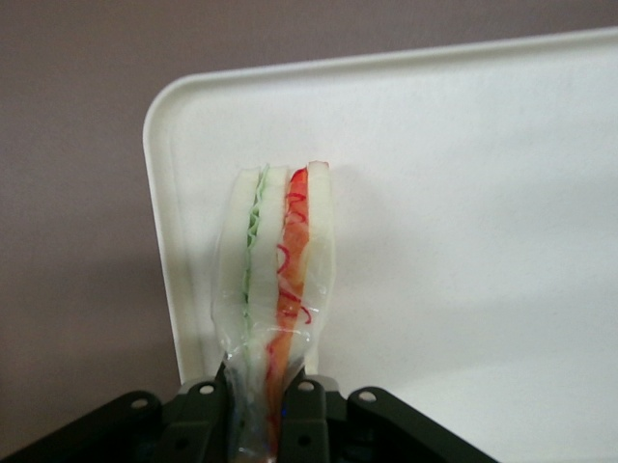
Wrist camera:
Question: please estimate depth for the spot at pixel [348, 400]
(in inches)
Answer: 4.4 inches

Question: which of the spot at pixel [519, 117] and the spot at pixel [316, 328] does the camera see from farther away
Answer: The spot at pixel [519, 117]

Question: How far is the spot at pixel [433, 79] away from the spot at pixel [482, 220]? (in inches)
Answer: 3.3 inches

